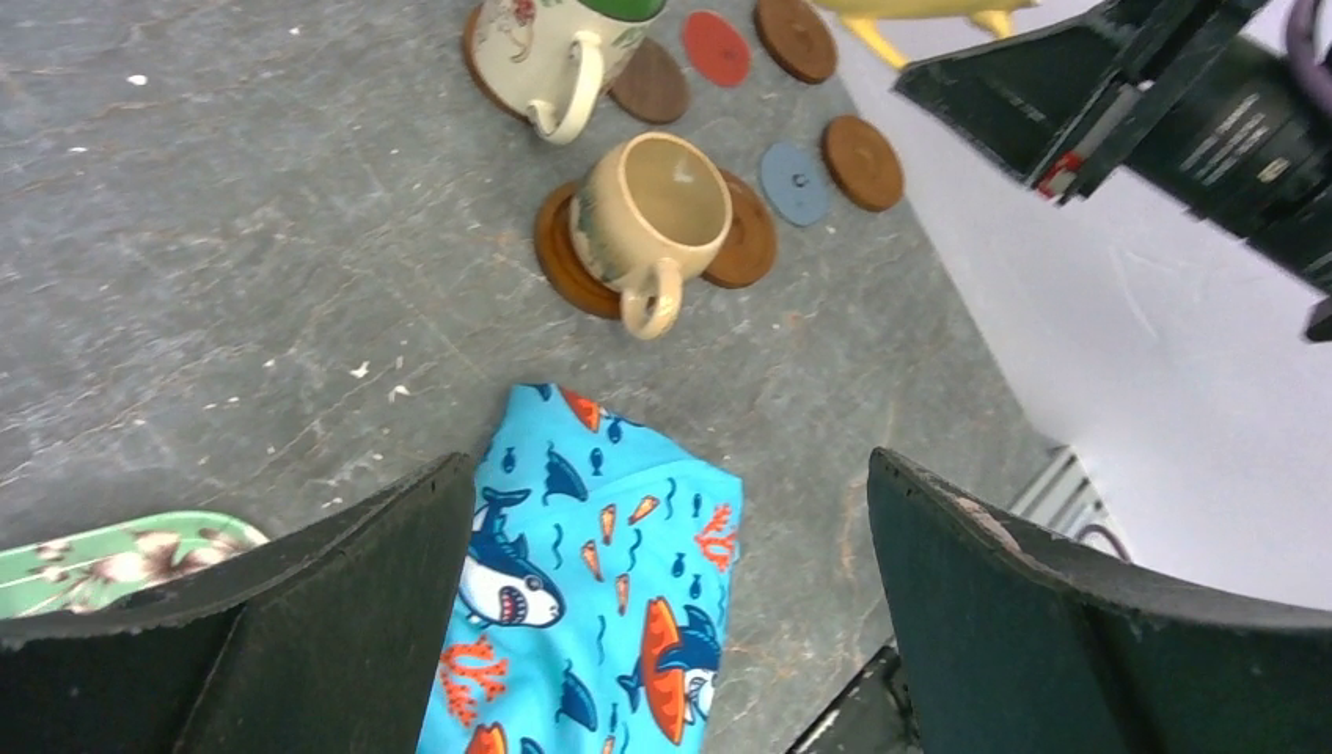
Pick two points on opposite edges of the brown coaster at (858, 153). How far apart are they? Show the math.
True size: about 11.1 cm
Opposite edges: (826, 127), (899, 200)
Apparent size = sqrt((899 - 826)^2 + (200 - 127)^2) = 103 px
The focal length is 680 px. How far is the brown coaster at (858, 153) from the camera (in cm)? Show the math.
Depth = focal length * true size / apparent size = 680 * 11.1 / 103 = 73.3 cm
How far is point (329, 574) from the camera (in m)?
0.085
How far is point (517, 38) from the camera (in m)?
0.442
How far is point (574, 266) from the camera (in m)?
0.479
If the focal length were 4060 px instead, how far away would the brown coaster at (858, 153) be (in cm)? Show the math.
Depth = focal length * true size / apparent size = 4060 * 11.1 / 103 = 437.5 cm
